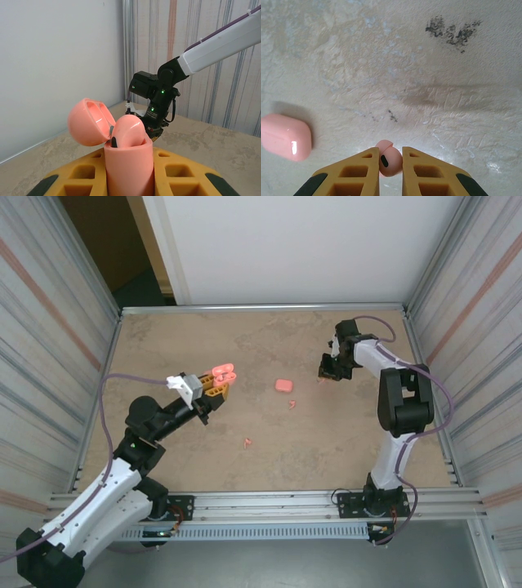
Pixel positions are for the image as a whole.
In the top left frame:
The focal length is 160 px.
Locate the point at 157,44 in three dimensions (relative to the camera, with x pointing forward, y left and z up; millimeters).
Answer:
(816, -150, 270)

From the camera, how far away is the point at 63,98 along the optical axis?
29.08 inches

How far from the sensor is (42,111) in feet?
2.206

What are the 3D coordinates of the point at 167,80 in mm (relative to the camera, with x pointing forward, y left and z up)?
(393, -96, 40)

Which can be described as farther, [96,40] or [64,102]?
[96,40]

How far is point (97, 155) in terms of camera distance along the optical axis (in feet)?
0.260

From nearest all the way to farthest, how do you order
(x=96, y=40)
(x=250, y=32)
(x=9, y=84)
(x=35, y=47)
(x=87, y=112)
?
(x=87, y=112) < (x=250, y=32) < (x=9, y=84) < (x=35, y=47) < (x=96, y=40)

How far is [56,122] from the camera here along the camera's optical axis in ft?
2.405

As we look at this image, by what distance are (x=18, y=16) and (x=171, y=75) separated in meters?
0.542

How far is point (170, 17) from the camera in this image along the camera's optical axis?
742mm

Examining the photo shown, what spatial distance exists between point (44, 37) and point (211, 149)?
0.738m

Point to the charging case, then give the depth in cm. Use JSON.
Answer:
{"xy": [130, 159], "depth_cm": 5.9}

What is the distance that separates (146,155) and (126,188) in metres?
0.015

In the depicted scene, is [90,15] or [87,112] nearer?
[87,112]

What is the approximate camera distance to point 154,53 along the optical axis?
84.2 cm

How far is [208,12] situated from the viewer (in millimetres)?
645

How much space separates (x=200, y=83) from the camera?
74.5 cm

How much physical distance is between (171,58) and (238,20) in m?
0.487
